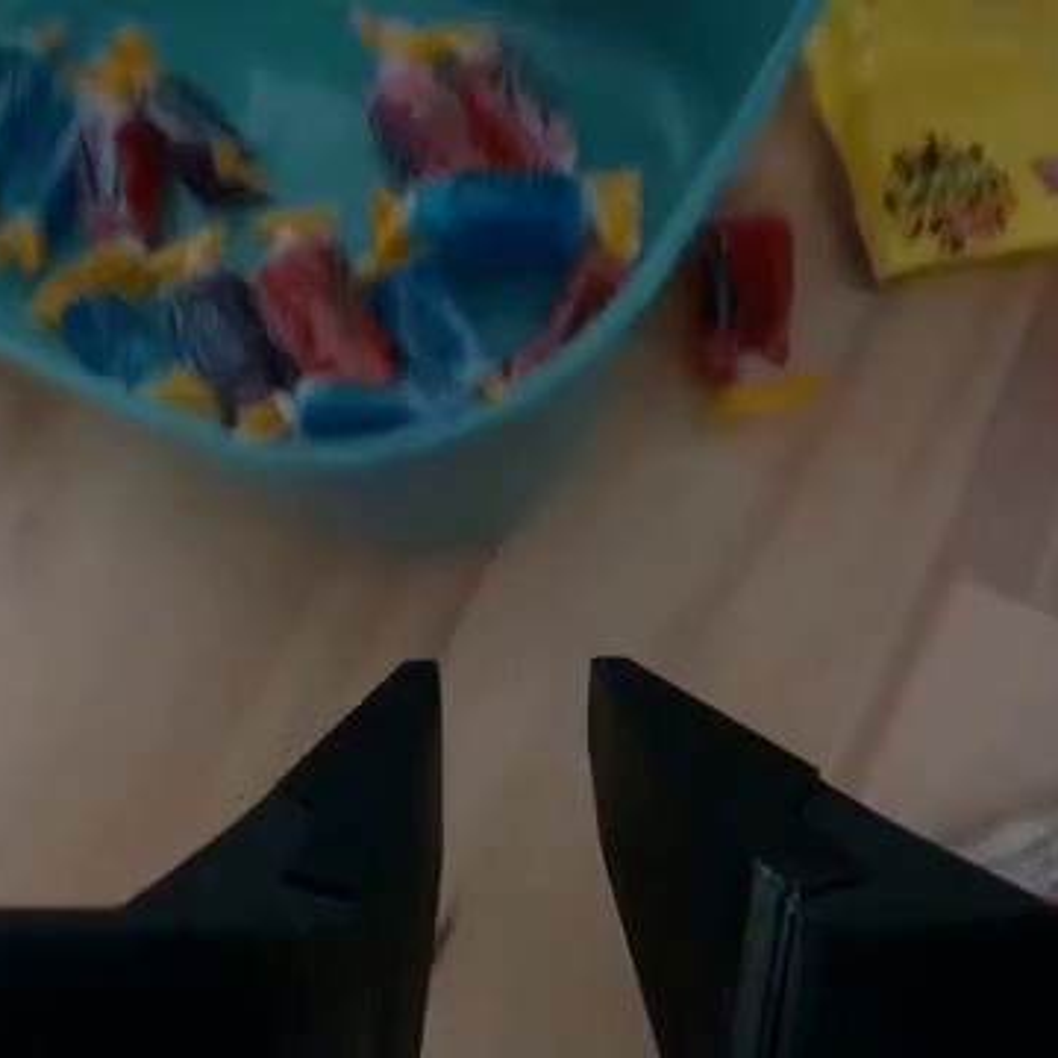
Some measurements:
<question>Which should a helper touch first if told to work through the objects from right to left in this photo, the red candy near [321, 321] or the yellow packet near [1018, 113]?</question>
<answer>the yellow packet</answer>
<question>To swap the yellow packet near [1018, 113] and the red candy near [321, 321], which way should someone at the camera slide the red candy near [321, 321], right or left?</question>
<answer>right</answer>
